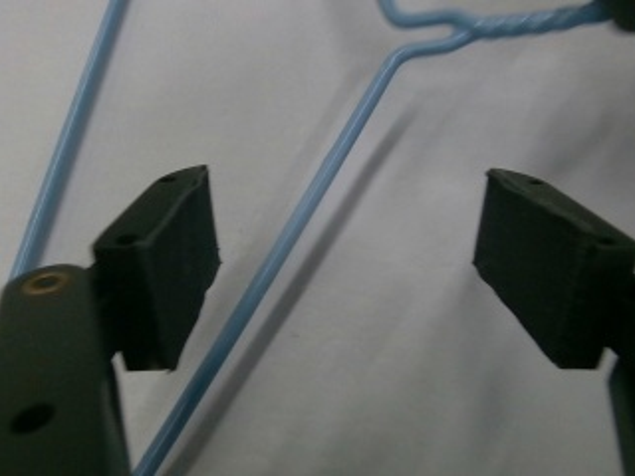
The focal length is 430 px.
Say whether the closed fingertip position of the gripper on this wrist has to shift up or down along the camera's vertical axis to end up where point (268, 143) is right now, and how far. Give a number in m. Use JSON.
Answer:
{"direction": "up", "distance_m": 0.026}

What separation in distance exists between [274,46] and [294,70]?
1.3 cm

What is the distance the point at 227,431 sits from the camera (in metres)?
0.110

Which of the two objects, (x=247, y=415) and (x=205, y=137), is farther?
(x=205, y=137)

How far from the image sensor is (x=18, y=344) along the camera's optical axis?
5.7 cm

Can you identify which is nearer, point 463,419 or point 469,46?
point 463,419

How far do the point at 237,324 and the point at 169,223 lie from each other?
5.1 centimetres

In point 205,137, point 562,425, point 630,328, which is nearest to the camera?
point 630,328

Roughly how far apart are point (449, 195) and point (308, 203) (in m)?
0.044

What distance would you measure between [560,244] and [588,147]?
0.297ft

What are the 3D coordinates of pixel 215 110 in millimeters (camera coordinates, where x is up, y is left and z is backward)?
(42, 34, -143)

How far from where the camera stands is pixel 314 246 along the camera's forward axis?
0.419 feet

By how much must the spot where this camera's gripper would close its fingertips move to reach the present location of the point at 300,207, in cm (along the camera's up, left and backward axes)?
(0.5, 1.1, -2.4)

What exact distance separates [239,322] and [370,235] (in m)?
0.046

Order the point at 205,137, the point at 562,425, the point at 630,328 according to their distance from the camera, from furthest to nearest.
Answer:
the point at 205,137 > the point at 562,425 > the point at 630,328

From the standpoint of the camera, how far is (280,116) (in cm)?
14.3

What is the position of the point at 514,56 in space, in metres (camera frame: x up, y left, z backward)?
(0.065, -0.071, -0.153)

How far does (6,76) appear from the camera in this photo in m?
0.147

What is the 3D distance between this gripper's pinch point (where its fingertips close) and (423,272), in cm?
3.4

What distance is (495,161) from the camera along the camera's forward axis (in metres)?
0.138

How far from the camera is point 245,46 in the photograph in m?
0.153

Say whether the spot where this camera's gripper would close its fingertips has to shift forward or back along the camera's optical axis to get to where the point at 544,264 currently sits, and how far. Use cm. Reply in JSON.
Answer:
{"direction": "back", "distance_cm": 3.3}

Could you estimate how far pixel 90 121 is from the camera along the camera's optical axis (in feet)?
0.463

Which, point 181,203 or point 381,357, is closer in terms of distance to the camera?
point 181,203

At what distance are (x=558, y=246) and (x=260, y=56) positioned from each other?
11.9 cm

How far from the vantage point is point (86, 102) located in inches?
5.66

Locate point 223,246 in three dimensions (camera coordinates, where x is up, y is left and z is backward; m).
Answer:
(-0.003, 0.028, -0.127)
